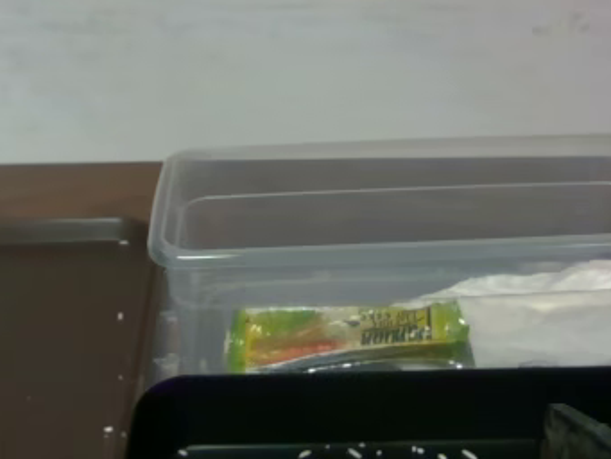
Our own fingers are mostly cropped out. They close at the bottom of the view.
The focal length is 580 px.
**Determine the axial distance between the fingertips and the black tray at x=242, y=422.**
6.1 in.

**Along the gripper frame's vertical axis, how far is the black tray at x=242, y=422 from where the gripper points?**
Down 5.2 in.

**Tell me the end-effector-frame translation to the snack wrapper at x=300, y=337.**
Right 1.3 in; down 4.4 in; forward 7.9 in.

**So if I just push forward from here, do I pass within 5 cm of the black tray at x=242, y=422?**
Nope.

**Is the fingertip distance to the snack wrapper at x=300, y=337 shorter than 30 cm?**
Yep.

